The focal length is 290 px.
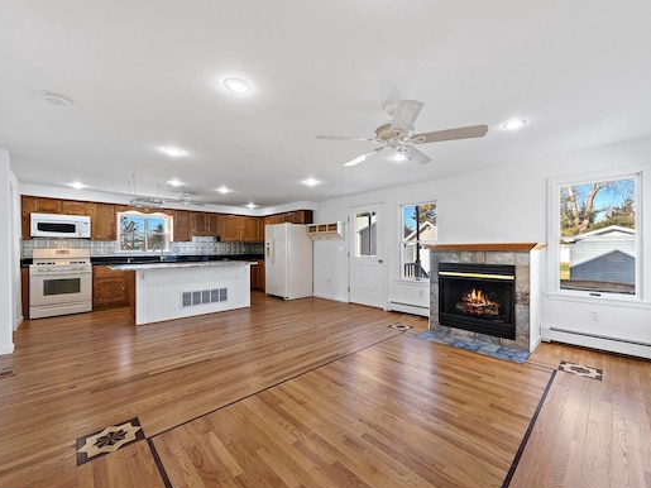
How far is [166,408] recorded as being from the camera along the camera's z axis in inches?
91.8

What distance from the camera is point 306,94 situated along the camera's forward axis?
2.25 metres

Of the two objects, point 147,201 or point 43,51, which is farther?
point 147,201

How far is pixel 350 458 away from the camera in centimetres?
176

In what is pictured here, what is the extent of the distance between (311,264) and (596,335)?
18.3 feet

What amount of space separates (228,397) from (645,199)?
15.7ft

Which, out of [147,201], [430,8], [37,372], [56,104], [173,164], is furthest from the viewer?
[147,201]

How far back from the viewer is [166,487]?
5.16 ft

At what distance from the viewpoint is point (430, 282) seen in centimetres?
449

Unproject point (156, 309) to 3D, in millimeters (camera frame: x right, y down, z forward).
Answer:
(-2800, 1096, 4965)

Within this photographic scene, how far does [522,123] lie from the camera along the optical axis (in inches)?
107

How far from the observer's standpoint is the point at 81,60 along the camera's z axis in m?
1.91

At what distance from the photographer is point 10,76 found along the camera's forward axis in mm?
2114

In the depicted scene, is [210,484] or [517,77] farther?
[517,77]

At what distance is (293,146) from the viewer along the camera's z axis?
134 inches

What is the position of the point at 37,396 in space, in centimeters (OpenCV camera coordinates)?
(-244, 130, 256)

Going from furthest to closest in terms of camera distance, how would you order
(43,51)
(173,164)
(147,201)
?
(147,201), (173,164), (43,51)

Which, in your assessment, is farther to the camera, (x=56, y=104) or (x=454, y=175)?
(x=454, y=175)

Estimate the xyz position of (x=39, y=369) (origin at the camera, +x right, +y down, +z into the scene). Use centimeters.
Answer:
(-291, 130, 309)

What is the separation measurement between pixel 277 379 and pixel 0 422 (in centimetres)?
199

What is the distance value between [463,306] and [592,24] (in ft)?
11.1

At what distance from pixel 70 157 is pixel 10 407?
3.03 metres

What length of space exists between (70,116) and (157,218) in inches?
193
